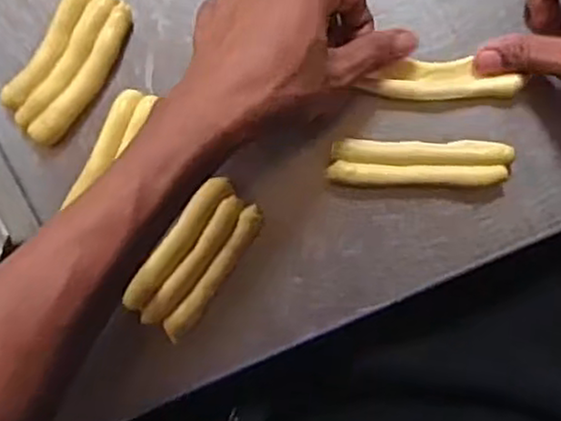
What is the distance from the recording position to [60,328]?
32.3 cm

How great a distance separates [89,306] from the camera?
33.2 centimetres

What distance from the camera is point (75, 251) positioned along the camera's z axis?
1.063ft

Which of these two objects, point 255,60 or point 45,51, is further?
point 45,51

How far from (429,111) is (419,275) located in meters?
0.102

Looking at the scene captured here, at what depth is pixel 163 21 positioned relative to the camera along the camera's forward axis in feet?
1.478

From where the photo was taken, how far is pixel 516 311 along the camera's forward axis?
48.4cm

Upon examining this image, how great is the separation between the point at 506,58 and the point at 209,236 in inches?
8.14

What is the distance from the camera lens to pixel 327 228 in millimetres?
439

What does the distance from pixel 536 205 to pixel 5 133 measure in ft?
1.108

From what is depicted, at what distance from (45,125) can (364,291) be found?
0.222 meters

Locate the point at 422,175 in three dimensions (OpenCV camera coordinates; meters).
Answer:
(0.085, -0.021, 0.426)

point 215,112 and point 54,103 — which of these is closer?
point 215,112

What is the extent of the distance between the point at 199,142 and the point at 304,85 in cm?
6.4

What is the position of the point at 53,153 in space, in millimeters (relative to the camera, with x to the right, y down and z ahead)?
(-146, -37, 457)

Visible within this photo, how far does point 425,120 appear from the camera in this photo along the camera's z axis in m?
0.440

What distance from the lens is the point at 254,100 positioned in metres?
0.348

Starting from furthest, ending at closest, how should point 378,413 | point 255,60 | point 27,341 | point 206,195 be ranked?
point 378,413 > point 206,195 > point 255,60 > point 27,341

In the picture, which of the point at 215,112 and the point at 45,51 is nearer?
the point at 215,112

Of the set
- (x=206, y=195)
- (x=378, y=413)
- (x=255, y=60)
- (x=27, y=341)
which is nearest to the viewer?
(x=27, y=341)

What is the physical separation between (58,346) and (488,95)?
0.923 feet

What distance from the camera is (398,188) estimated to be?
1.433 feet

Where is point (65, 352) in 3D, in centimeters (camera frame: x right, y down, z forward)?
(-10.0, 6.6, 33.2)
